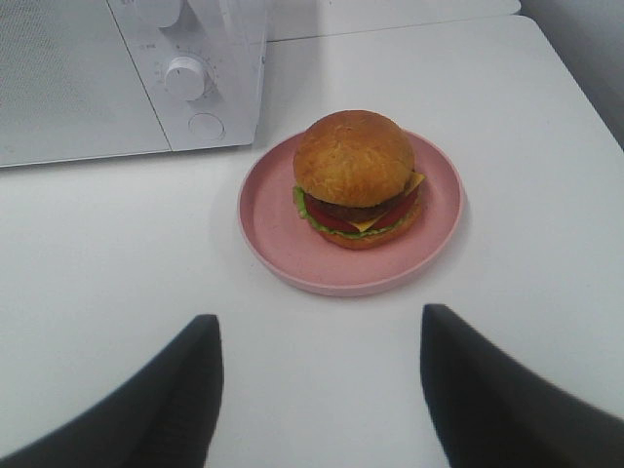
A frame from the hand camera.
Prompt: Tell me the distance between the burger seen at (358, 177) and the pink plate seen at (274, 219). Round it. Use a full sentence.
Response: The straight-line distance between the burger seen at (358, 177) and the pink plate seen at (274, 219) is 0.12 metres.

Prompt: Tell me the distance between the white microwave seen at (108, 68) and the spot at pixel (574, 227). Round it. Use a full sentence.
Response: The straight-line distance between the white microwave seen at (108, 68) and the spot at pixel (574, 227) is 0.45 metres.

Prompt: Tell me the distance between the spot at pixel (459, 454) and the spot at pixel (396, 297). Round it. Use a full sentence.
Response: The straight-line distance between the spot at pixel (459, 454) and the spot at pixel (396, 297) is 0.31 metres.

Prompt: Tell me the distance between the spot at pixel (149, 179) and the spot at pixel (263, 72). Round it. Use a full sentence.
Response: The straight-line distance between the spot at pixel (149, 179) and the spot at pixel (263, 72) is 0.23 metres.

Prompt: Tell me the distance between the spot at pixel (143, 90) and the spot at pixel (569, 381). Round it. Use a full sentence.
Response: The straight-line distance between the spot at pixel (143, 90) and the spot at pixel (569, 381) is 0.44 metres.

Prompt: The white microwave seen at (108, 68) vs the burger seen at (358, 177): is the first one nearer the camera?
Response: no

